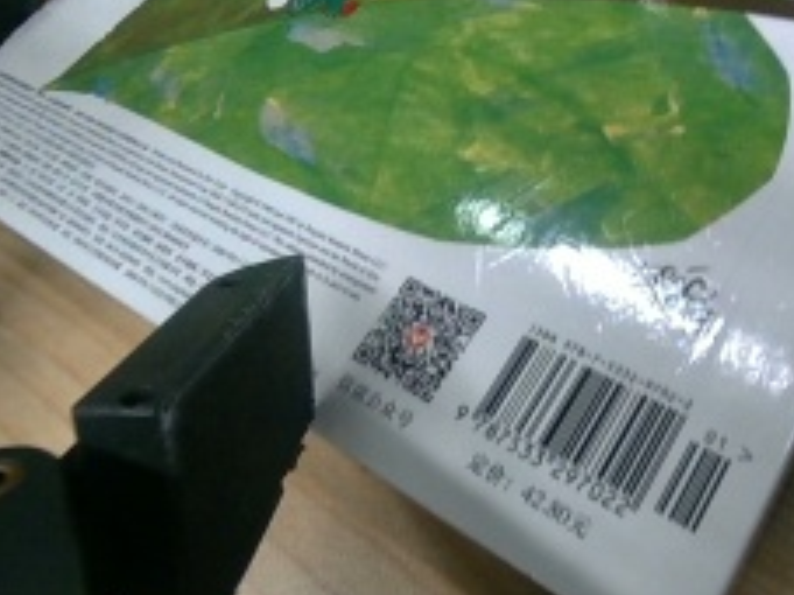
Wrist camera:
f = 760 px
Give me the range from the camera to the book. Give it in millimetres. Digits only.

109

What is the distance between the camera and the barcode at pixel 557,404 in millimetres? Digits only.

87

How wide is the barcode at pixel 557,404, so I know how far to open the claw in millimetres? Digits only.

11

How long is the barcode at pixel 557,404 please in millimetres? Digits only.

21

